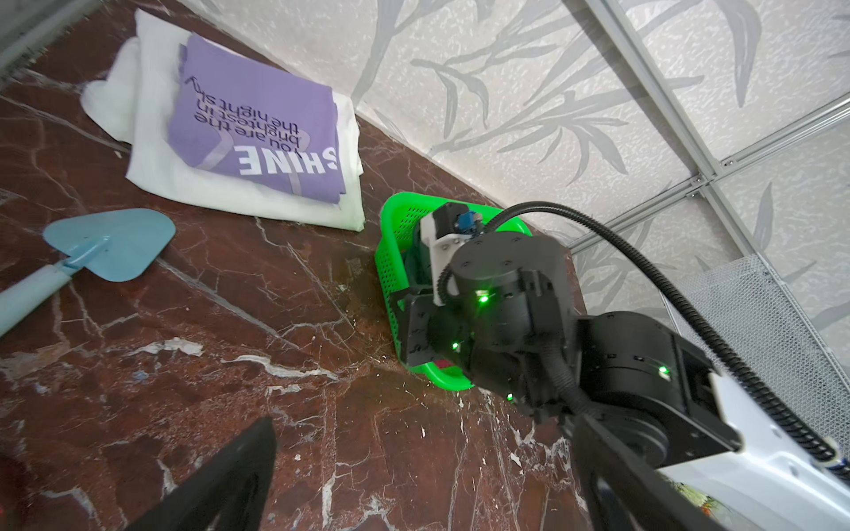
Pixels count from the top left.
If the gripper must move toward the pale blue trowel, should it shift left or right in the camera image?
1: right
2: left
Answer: 2: left
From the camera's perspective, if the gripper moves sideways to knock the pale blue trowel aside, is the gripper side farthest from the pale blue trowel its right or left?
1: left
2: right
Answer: 2: right
